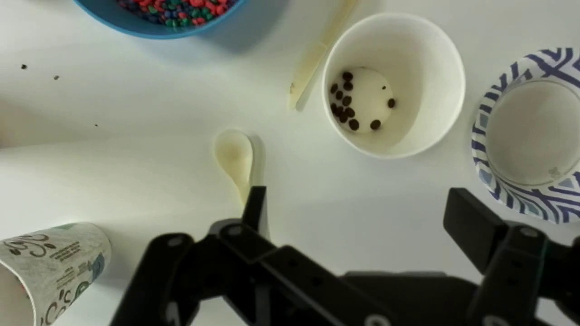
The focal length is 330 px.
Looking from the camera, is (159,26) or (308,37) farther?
(308,37)

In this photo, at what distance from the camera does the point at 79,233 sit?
30.2 cm

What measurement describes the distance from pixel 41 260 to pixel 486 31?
415 millimetres

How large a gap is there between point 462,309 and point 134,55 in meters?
0.327

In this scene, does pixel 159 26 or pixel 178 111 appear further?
pixel 178 111

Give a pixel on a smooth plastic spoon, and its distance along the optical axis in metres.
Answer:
[233, 151], 0.320 metres

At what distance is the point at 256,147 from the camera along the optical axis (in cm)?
32.1

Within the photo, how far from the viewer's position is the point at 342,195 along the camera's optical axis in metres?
0.325

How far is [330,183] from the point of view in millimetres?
324

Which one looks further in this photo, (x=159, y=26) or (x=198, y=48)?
(x=198, y=48)

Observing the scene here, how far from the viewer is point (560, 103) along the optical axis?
30.8cm

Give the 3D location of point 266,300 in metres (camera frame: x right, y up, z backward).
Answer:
(-0.008, -0.040, -0.097)

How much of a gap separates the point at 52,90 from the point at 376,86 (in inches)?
12.00

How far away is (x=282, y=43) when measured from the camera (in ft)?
1.015

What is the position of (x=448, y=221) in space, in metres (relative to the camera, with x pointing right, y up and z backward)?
(0.074, -0.027, -0.157)

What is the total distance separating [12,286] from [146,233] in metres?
0.112

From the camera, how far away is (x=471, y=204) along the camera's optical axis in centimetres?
13.7

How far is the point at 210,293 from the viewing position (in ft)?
0.376
